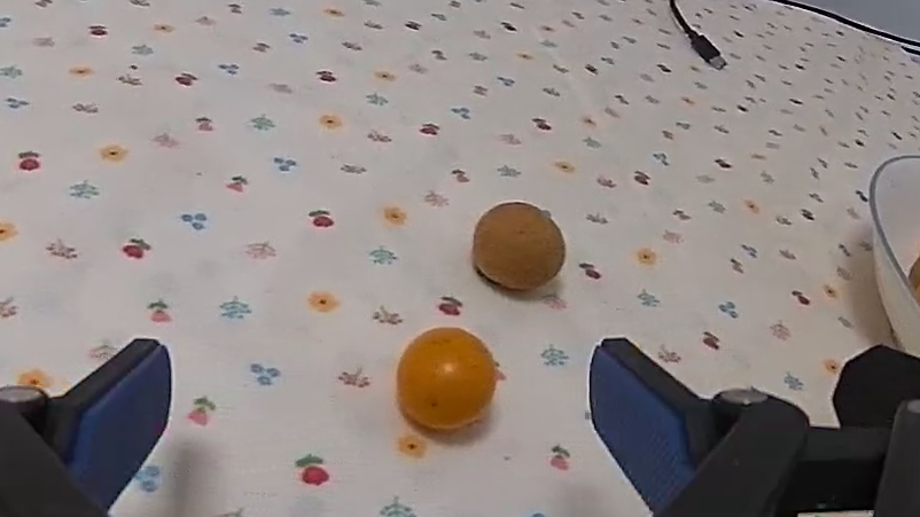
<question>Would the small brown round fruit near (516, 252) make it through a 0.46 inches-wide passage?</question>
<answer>No</answer>
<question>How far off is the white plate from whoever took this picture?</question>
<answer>12.8 inches</answer>
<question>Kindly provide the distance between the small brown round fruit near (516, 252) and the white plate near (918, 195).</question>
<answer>8.4 inches</answer>
